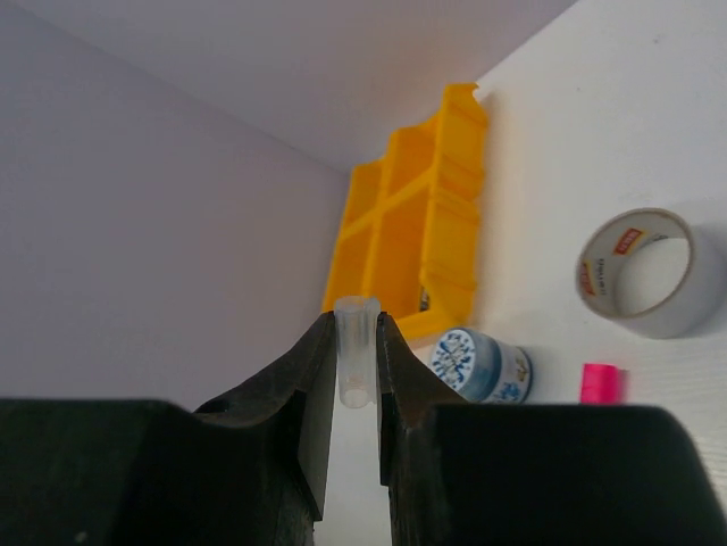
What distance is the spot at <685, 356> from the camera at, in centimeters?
29.9 cm
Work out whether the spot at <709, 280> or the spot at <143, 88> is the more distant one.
the spot at <143, 88>
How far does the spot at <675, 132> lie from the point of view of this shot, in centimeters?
36.5 cm
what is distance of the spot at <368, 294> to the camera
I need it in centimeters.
55.7 cm
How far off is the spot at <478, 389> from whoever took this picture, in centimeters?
37.3 cm
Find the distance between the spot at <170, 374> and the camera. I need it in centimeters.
68.4 cm
